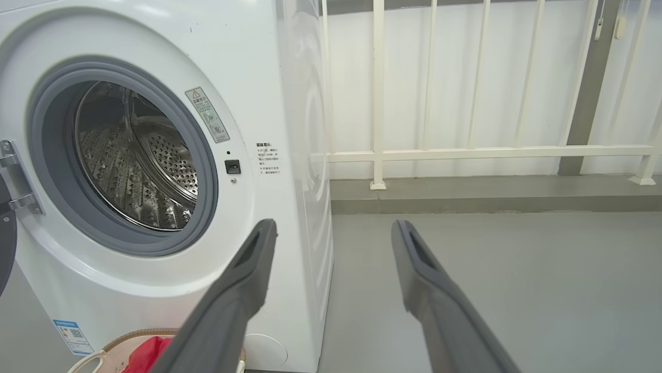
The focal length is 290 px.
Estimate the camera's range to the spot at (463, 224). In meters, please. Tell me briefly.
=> About 1.186 meters.
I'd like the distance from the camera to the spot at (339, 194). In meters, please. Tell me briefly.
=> 1.352 meters or so.
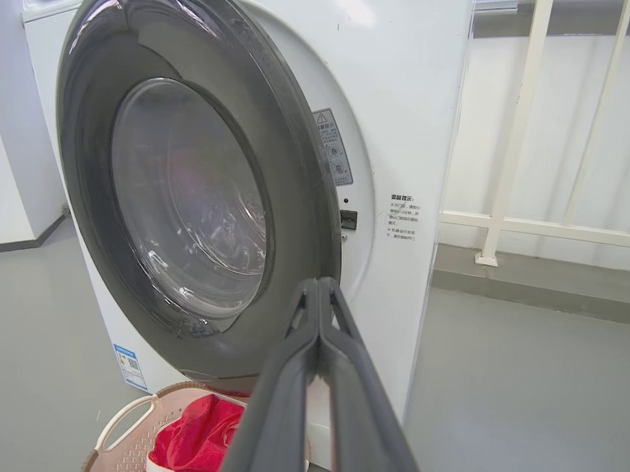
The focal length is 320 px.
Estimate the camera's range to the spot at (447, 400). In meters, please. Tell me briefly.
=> About 0.696 meters.
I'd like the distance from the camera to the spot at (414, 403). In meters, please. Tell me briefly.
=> 0.680 meters or so.
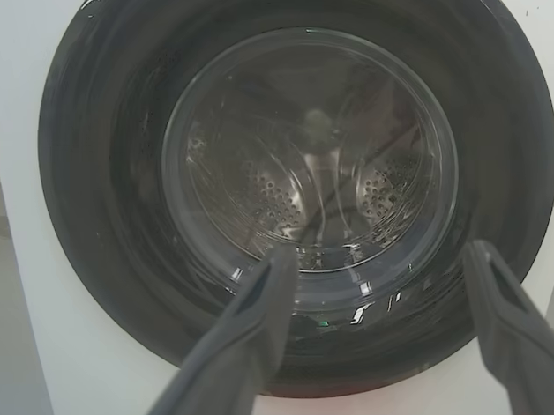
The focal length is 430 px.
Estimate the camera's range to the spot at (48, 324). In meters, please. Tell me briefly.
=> About 0.537 meters.
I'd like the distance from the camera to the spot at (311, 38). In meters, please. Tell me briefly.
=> 0.418 meters or so.
